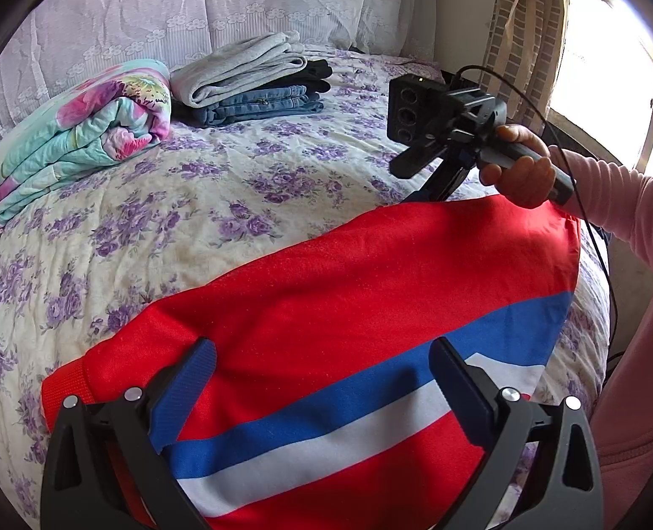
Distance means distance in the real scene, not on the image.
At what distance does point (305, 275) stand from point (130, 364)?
104mm

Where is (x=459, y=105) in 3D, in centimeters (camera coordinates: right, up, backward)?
(8.7, 10.4, -12.9)

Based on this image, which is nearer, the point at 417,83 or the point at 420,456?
the point at 420,456

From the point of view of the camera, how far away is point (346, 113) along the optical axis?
0.455 meters

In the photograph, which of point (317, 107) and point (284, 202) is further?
point (317, 107)

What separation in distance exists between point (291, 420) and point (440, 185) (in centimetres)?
22.3

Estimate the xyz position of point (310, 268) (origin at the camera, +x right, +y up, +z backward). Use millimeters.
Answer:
(-9, -2, -143)

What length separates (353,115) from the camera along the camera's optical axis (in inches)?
17.61

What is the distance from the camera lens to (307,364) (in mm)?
112

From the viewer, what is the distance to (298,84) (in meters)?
0.395

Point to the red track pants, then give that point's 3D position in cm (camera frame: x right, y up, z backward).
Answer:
[324,294], at (-0.1, -1.6, -13.9)

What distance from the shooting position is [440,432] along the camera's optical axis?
0.298 feet

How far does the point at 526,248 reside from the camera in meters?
0.204

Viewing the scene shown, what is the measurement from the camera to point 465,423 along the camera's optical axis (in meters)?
0.068

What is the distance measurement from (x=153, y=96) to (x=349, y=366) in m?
0.359

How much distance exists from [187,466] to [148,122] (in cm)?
36.0

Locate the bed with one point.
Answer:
(197, 201)

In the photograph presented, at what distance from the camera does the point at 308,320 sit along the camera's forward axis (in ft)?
0.421
